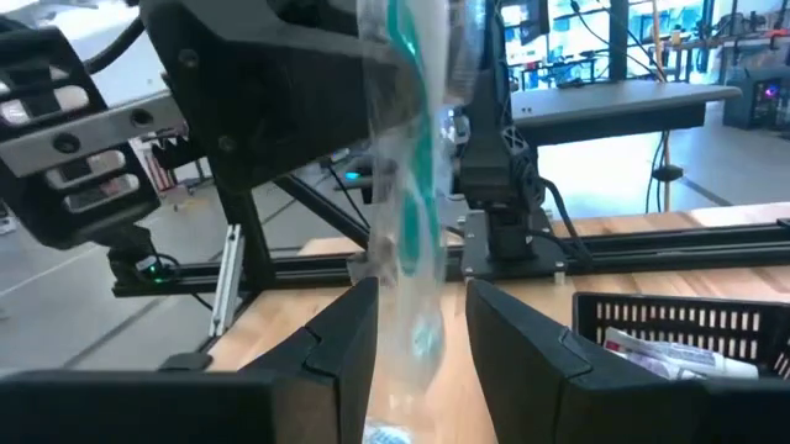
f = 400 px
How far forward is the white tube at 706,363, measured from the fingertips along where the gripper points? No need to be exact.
0.15 metres
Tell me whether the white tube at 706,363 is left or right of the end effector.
right
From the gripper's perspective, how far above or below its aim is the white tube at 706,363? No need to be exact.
down 0.15 metres
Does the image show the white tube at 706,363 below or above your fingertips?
below
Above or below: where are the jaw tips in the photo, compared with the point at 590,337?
above
